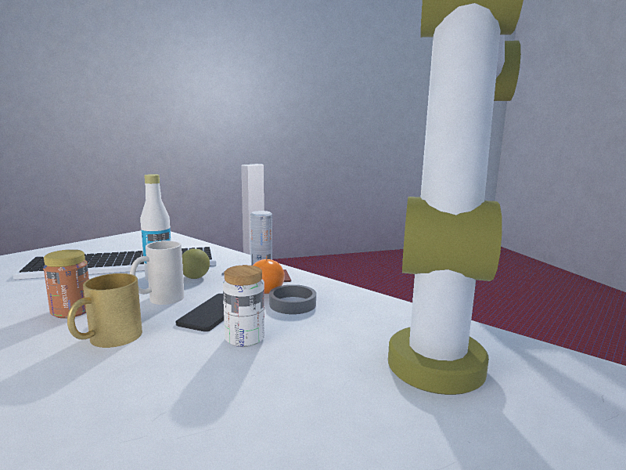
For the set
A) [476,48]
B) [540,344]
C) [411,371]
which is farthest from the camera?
[540,344]

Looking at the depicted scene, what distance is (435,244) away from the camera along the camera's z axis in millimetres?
524

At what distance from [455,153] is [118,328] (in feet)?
1.81

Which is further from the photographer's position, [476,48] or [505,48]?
[505,48]

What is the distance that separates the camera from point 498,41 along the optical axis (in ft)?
1.72

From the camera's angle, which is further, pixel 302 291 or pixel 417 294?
pixel 302 291

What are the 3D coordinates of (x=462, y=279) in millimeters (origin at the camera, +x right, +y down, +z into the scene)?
(192, 57, 543)

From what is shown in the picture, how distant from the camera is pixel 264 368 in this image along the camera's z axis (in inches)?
23.90

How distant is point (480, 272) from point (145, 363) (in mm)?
480

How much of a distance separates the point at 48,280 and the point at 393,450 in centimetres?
62.6

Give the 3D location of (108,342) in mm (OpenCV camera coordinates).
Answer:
(-315, 166, 654)

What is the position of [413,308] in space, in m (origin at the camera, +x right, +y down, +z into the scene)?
(0.140, 0.102, 0.591)

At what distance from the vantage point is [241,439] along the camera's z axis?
1.535 feet

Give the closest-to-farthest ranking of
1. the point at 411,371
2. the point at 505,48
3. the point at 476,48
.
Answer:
the point at 476,48
the point at 411,371
the point at 505,48

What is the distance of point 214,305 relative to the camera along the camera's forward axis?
79.6cm

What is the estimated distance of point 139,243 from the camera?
123.8cm

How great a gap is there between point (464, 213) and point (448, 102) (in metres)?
0.14

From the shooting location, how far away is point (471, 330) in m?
0.74

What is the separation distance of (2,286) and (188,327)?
18.79 inches

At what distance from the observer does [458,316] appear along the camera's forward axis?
1.822 ft

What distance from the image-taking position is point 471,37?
0.51 metres

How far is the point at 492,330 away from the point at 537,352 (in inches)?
3.23
